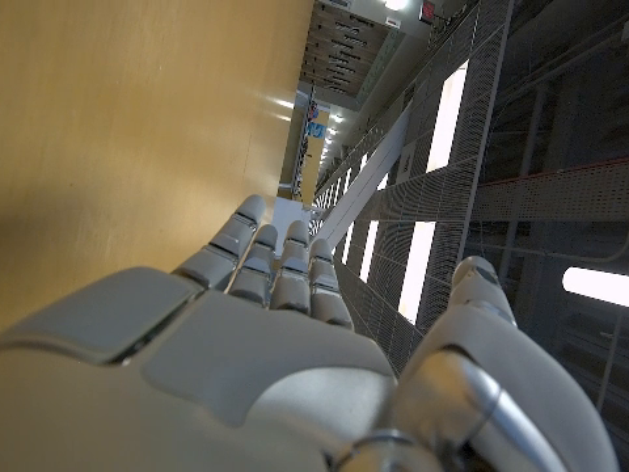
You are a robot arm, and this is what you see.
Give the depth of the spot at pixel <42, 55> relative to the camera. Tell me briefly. Maybe 0.13 m.
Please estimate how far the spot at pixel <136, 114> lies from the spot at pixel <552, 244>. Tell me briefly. About 3.74 m, straight-line.
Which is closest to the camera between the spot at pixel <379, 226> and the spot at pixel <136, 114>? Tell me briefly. The spot at pixel <136, 114>, I think.
